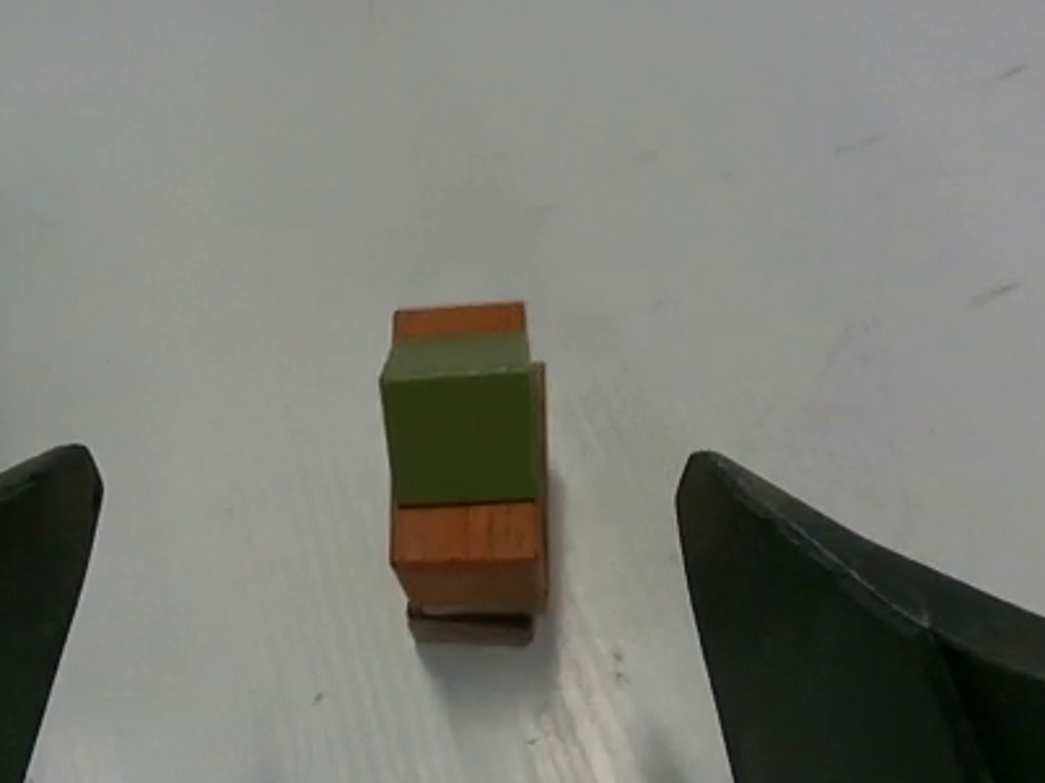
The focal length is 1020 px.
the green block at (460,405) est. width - 3 centimeters
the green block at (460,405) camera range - 20 centimeters
